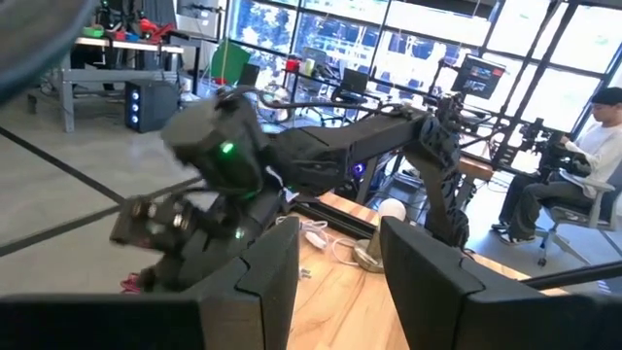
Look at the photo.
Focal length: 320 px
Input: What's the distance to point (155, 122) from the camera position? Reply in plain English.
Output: Measured from the camera, point (155, 122) is 3.50 m away.
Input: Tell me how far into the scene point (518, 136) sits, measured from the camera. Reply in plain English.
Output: The camera is separated from point (518, 136) by 2.18 m.
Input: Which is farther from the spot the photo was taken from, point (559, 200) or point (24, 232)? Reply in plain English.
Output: Of point (559, 200) and point (24, 232), the more distant from the viewpoint is point (559, 200).
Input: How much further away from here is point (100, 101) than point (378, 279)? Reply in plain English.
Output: The depth of point (100, 101) exceeds that of point (378, 279) by 3.13 m.
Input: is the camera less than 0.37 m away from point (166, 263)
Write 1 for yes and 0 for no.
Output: 1
